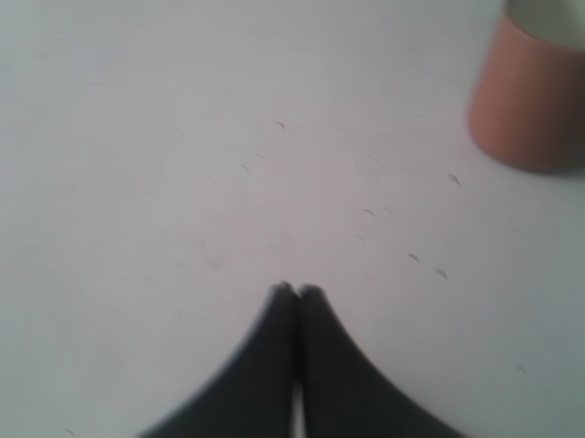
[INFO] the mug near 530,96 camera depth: 25 cm
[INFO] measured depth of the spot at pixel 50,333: 23 cm
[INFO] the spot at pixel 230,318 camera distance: 23 cm
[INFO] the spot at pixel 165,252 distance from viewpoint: 26 cm
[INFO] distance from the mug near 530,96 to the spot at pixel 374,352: 16 cm
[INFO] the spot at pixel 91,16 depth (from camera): 48 cm
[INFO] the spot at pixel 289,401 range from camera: 7 cm
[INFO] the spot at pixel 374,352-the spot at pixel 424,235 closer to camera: The spot at pixel 374,352
